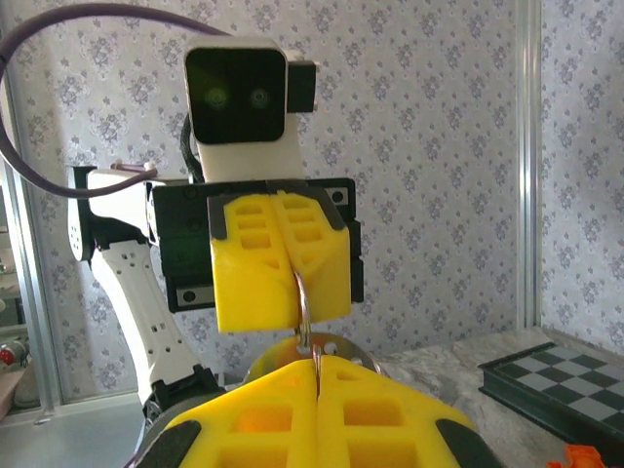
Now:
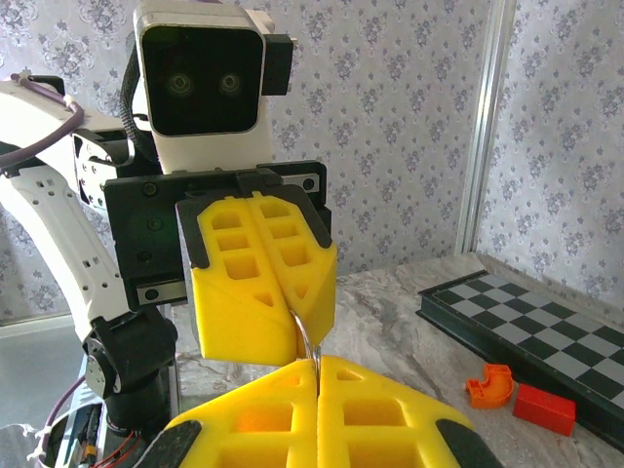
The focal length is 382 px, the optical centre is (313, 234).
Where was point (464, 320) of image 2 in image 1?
[534, 394]
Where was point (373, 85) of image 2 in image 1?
[412, 166]
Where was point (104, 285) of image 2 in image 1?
[167, 349]
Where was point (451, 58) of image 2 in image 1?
[485, 137]
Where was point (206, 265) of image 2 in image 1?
moved
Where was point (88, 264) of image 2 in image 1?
[155, 329]
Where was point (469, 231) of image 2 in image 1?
[529, 304]
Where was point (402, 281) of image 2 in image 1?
[460, 357]
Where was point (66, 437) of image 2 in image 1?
out of view
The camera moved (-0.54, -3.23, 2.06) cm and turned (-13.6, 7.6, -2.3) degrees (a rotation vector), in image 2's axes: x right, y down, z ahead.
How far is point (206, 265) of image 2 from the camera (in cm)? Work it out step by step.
In image 1: it moved, so can't triangulate
Depth ≈ 11.9 cm
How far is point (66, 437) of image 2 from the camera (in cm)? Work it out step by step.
In image 1: out of view, so can't triangulate
Depth ≈ 44.1 cm
